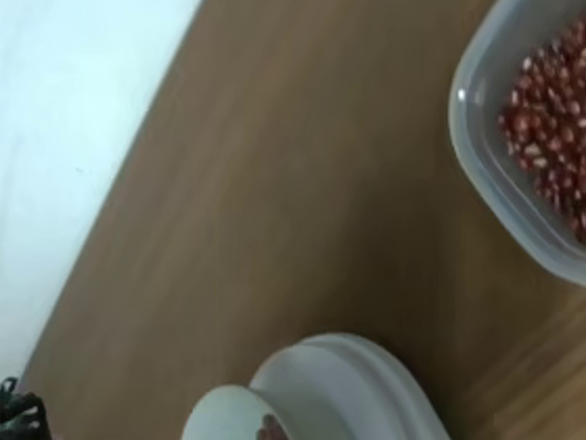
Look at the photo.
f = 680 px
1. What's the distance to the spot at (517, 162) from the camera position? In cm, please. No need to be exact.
around 26 cm
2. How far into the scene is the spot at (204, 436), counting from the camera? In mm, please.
around 396 mm
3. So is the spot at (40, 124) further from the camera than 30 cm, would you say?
yes
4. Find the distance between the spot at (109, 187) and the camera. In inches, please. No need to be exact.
around 27 in
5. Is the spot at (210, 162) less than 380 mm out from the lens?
no
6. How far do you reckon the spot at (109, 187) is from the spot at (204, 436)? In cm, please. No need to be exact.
around 36 cm
